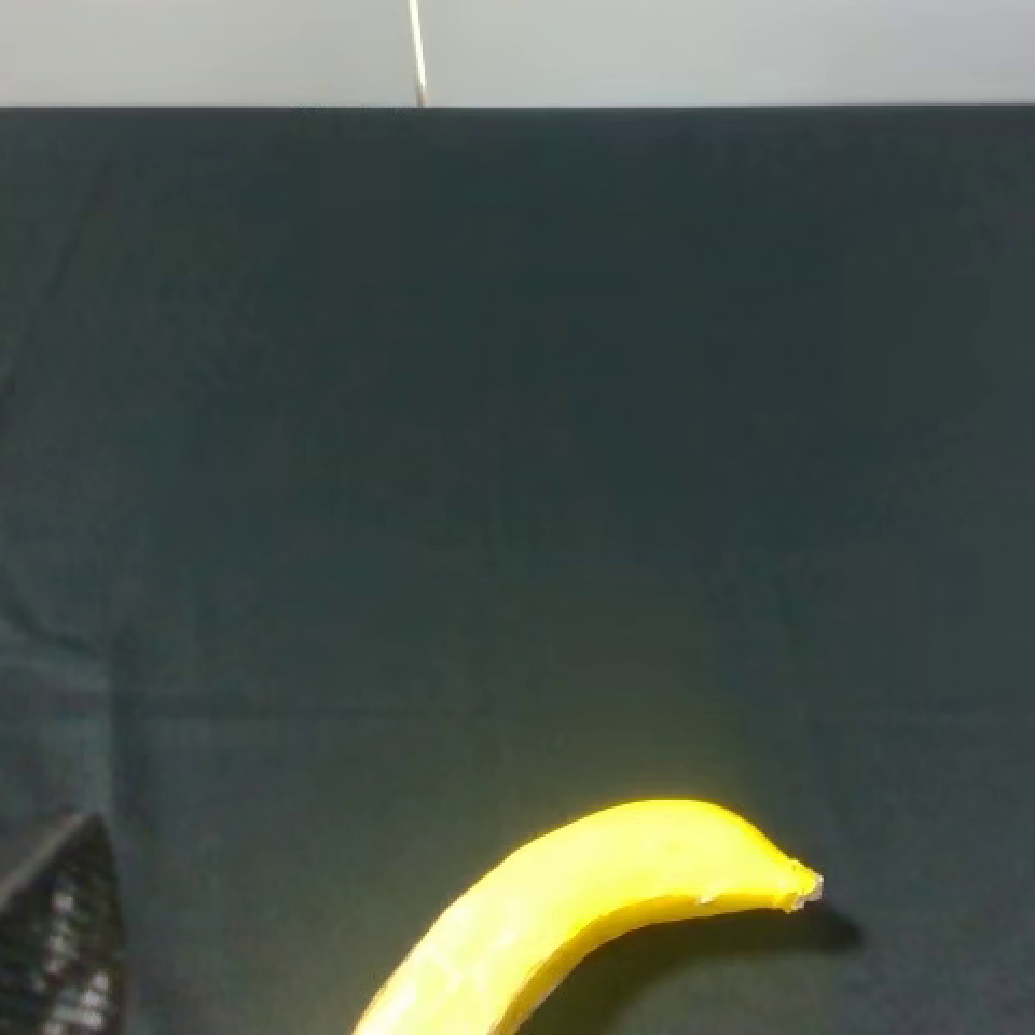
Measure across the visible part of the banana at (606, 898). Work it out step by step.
True size ≈ 11.9 cm
Opposite edges: (370, 1001), (760, 832)
Size in pixels = √((760 - 370)² + (1001 - 832)²) = 425 px
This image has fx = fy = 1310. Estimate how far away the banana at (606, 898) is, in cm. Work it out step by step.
Depth = focal length · true size / size in pixels = 1310 · 11.9 / 425 = 36.7 cm
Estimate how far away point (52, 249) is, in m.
0.60
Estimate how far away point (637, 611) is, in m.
0.48
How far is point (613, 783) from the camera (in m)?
0.43
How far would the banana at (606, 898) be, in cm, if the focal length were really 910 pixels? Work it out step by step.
Depth = focal length · true size / size in pixels = 910 · 11.9 / 425 = 25.5 cm
